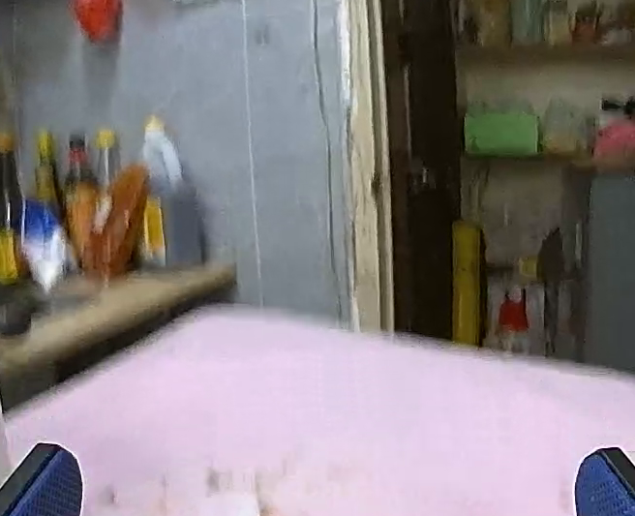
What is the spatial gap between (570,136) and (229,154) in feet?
4.559

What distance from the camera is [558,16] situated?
186.6 centimetres

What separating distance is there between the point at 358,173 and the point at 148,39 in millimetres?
454

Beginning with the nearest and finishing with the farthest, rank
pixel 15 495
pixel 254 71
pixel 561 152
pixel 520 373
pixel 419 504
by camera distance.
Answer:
pixel 15 495 → pixel 419 504 → pixel 520 373 → pixel 254 71 → pixel 561 152

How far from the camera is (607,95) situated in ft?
6.127

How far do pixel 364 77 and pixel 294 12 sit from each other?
0.155 metres

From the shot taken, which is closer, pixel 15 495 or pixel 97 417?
pixel 15 495

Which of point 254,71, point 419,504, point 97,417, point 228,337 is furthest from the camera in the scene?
point 254,71

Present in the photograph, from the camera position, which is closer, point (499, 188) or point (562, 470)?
point (562, 470)

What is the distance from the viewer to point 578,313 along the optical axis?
123.9 centimetres

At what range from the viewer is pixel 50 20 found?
105.9 cm

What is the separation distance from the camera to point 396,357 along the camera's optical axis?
515mm

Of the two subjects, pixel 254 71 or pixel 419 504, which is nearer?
pixel 419 504

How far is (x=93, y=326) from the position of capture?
700mm

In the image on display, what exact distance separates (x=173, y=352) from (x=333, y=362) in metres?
0.158

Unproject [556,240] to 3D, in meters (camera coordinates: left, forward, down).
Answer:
(-0.706, 1.668, -0.055)

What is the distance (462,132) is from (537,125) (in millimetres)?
258

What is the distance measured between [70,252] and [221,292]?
275mm

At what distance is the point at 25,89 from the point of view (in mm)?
1116

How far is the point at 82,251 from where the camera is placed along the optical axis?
99.7cm

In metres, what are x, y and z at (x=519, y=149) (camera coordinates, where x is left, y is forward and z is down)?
(-0.664, 1.865, -0.360)

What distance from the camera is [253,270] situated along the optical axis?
0.993 meters

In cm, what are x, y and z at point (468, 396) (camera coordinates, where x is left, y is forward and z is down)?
(-11.6, 43.9, 10.6)
